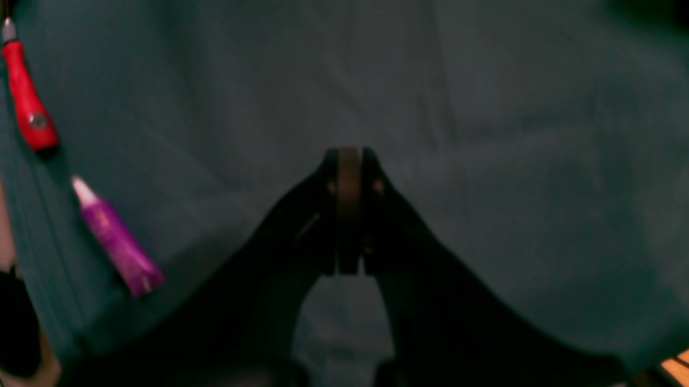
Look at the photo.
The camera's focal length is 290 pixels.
The spot at (292, 185) is at a depth of 18.6 centimetres.
Between the spot at (34, 167) and the spot at (286, 44), the one more in the foreground is the spot at (286, 44).
Seen from the camera, the spot at (109, 201) lies at a depth of 20.5 centimetres.
The distance separating the spot at (292, 185) and the spot at (109, 201) is roughly 13.6 centimetres.
The depth of the spot at (267, 23) is 17.6 centimetres.
The spot at (34, 167) lies at a distance from the spot at (545, 331) of about 36.5 centimetres.
Relative to the camera, the spot at (545, 331) sits at a depth of 17.7 centimetres.
